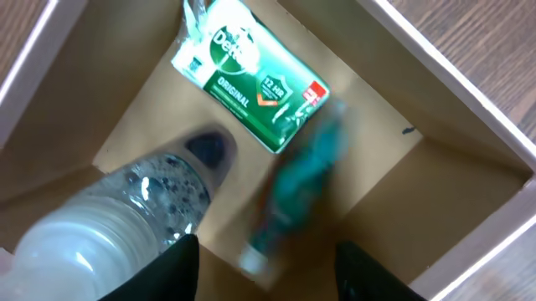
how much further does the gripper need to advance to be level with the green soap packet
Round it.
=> 0.10 meters
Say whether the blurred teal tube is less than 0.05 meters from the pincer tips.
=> No
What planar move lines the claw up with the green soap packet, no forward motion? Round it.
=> 0.01 meters to the left / 0.04 meters up
